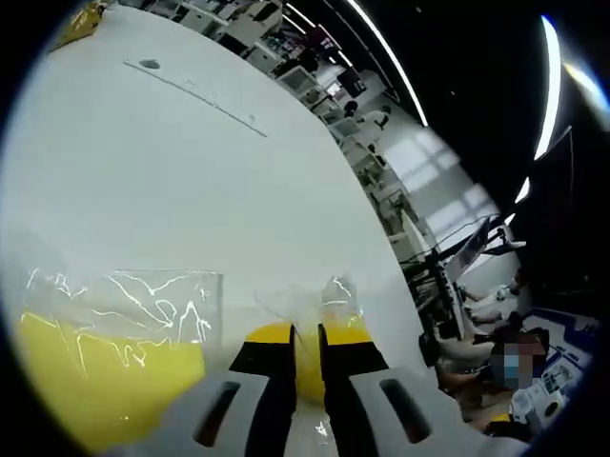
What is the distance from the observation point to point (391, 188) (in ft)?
14.891

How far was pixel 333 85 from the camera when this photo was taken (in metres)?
2.778

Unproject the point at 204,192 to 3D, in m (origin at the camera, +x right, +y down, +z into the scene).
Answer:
(-0.090, -0.031, 0.156)

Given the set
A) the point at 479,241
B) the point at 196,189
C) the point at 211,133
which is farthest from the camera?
the point at 479,241

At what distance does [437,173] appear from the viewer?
4001mm

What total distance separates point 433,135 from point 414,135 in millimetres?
550

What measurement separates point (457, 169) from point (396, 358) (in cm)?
512.8

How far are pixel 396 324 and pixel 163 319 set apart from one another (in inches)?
14.11

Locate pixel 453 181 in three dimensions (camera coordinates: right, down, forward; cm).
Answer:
(338.7, -110.9, 375.6)

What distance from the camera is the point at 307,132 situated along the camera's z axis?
21.47 inches

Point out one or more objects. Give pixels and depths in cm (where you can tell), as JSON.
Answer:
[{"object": "larger wrapped block", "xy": [105, 371]}, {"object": "yellow block", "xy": [307, 371], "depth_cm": 12.5}]

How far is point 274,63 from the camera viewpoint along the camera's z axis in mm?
1988

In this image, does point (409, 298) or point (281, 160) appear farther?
point (409, 298)

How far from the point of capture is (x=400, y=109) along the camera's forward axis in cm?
484.6

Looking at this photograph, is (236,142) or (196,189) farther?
(236,142)

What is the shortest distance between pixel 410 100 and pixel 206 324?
630.8cm

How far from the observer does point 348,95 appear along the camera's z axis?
2995mm

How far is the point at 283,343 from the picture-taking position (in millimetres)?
81
